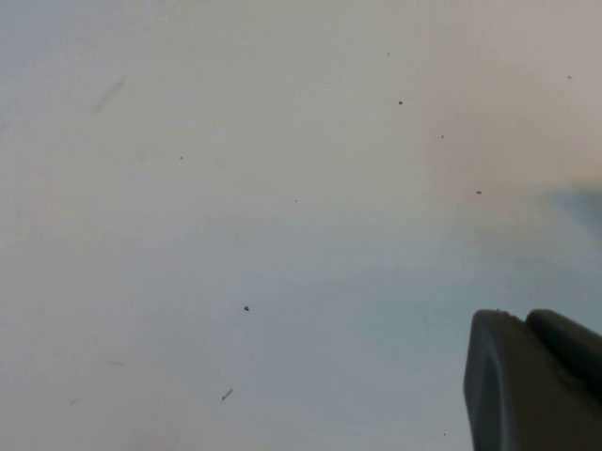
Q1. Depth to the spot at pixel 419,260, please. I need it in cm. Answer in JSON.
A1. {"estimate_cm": 30.1}

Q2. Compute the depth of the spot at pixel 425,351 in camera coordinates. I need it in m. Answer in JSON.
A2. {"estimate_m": 0.260}

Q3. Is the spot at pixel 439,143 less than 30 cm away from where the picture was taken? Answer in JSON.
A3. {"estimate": false}

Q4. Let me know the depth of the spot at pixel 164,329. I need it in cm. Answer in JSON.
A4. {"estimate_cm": 28.4}

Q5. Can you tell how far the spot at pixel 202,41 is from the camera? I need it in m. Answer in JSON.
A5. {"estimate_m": 0.476}

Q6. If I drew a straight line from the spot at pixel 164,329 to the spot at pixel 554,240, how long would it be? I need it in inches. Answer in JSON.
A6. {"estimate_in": 8.2}

